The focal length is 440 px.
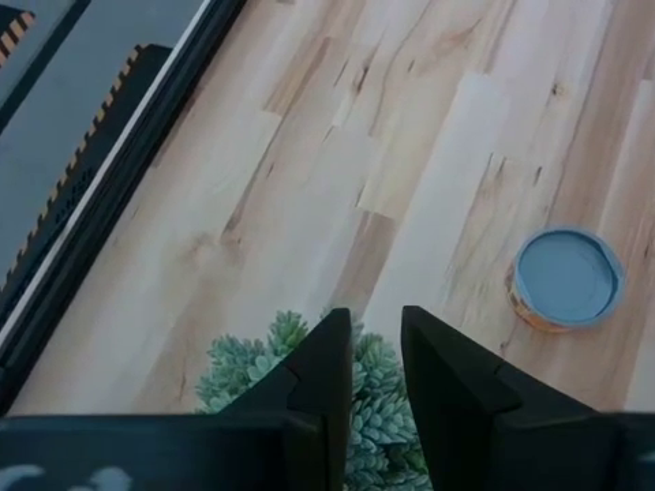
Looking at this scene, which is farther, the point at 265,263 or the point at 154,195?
the point at 154,195

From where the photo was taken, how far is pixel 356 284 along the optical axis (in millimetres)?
329

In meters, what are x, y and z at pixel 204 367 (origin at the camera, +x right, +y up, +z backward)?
(-0.091, -0.091, -0.327)

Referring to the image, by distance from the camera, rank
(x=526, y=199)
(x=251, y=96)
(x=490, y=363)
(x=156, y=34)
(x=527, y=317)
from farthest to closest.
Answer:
(x=156, y=34), (x=251, y=96), (x=526, y=199), (x=527, y=317), (x=490, y=363)

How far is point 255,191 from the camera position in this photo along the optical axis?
0.37 metres

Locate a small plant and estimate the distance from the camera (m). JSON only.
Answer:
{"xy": [377, 418], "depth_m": 0.187}

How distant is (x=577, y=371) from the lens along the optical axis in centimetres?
28.4

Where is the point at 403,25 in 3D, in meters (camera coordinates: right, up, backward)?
(0.069, 0.201, -0.403)

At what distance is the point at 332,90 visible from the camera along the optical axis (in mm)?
391

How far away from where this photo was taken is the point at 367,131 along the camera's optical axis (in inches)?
14.63

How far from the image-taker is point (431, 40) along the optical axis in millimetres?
392

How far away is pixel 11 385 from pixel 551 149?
45.3 cm

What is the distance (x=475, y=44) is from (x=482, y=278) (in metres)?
0.21

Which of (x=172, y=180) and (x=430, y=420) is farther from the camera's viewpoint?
(x=172, y=180)

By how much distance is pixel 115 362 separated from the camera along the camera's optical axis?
0.34 meters

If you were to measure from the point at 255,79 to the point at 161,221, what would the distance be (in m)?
0.16

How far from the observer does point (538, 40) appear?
37.3 cm

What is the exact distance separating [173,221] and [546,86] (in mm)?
327
